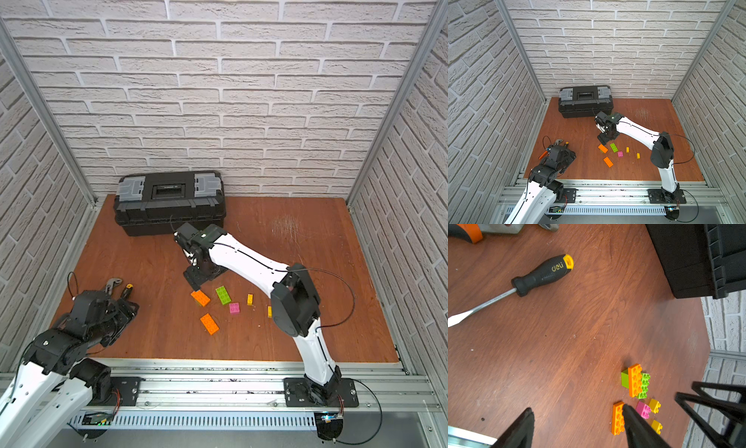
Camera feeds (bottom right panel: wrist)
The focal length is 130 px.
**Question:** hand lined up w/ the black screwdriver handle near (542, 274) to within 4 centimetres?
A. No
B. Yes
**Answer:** A.

